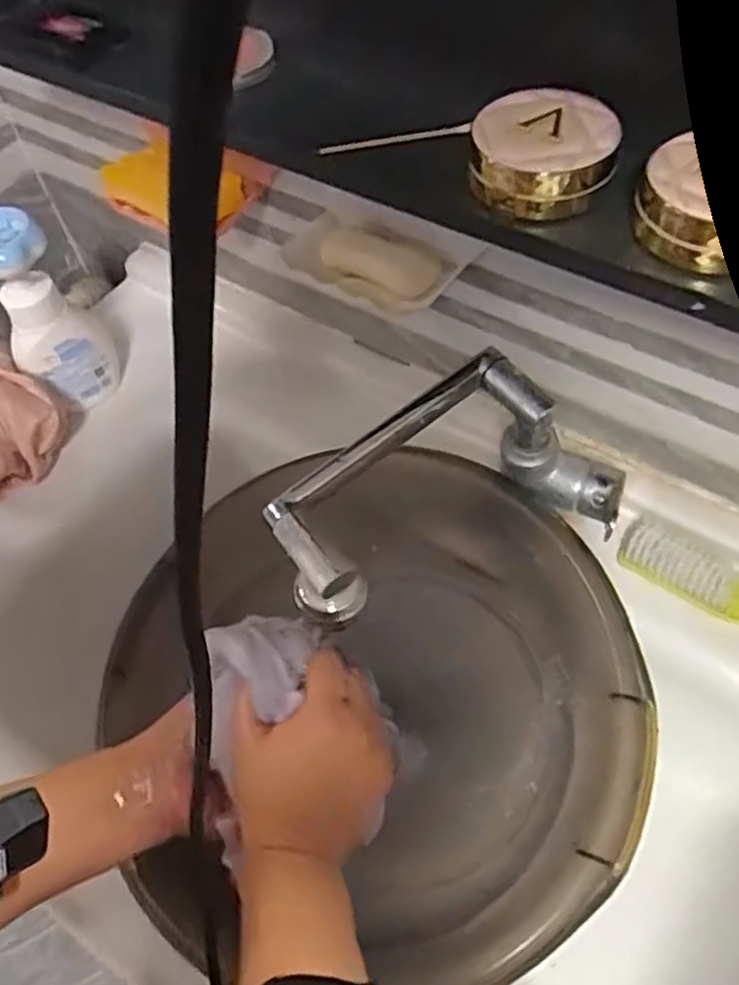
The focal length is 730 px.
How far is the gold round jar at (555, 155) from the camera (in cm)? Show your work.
Endpoints: (470, 137), (622, 137)
Real size ~ 7.8 cm
Size in pixels = 622 - 470 = 152 px
Distance = focal length * real size / size in pixels = 730 * 7.8 / 152 = 37.5 cm
